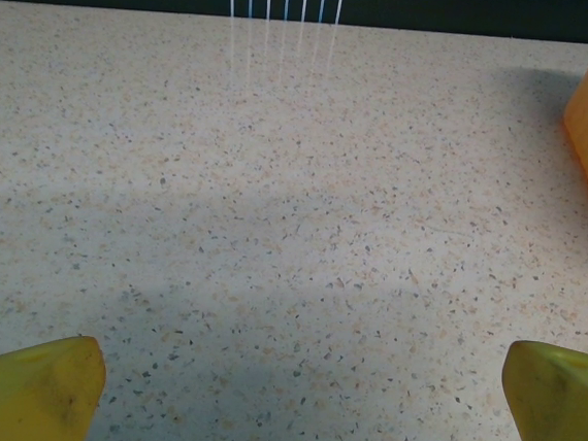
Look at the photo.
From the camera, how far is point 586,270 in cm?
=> About 22.8 centimetres.
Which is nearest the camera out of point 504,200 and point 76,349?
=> Point 76,349.
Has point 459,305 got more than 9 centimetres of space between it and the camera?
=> Yes.
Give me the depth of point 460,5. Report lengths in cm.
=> About 42.5 centimetres.
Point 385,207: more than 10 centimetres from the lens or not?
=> Yes.
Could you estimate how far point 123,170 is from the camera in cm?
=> About 24.2 centimetres.
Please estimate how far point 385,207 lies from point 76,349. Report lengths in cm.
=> About 19.3 centimetres.
